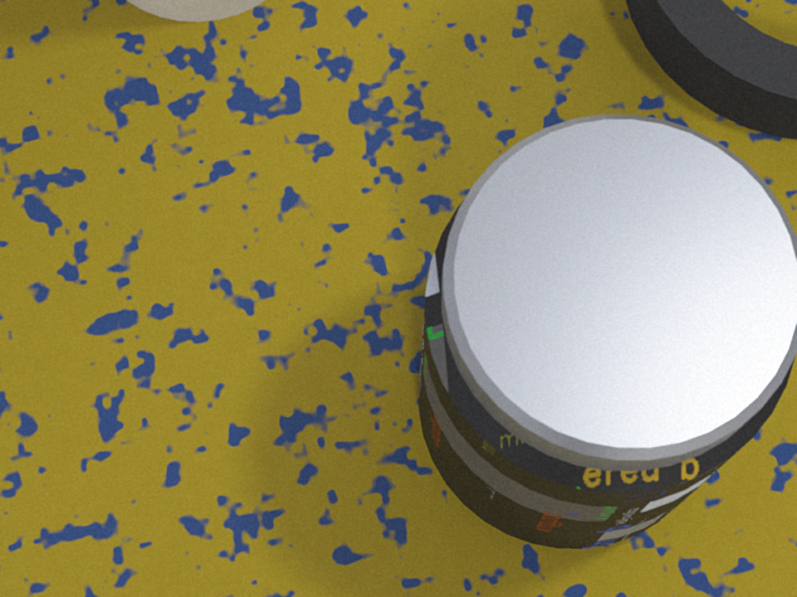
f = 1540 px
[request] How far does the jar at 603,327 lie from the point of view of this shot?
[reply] 28.9 centimeters
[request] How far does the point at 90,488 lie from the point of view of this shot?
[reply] 38.8 centimeters
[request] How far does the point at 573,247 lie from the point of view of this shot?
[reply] 29.4 centimeters
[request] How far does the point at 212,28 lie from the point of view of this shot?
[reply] 42.5 centimeters
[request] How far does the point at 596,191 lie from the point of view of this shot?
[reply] 29.7 centimeters
